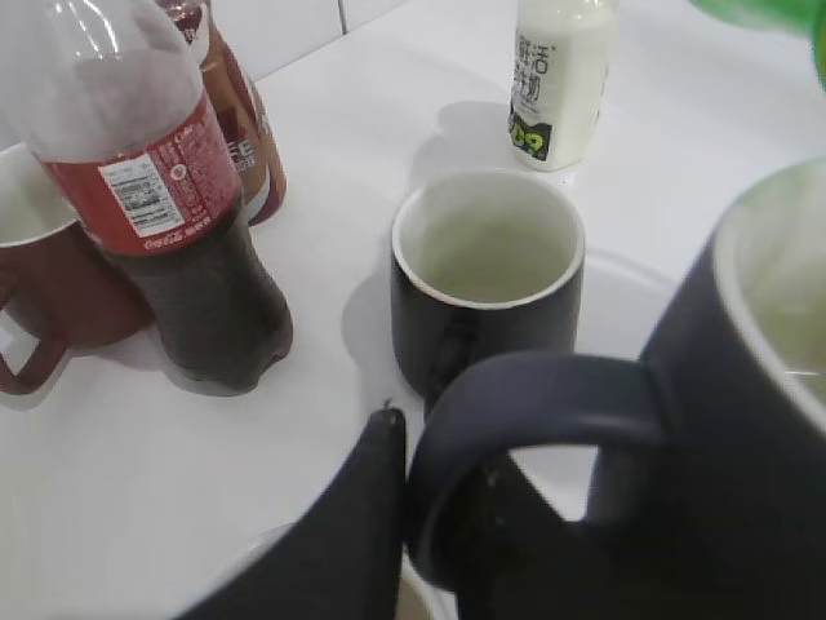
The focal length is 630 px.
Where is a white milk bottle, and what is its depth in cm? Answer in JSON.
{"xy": [558, 78], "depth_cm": 36.0}
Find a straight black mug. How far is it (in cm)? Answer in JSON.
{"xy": [489, 277], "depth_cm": 33.7}
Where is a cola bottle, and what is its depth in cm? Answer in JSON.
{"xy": [169, 208], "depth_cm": 22.0}
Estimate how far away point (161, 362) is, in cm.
33.5
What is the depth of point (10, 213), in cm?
32.3
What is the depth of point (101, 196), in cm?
20.9
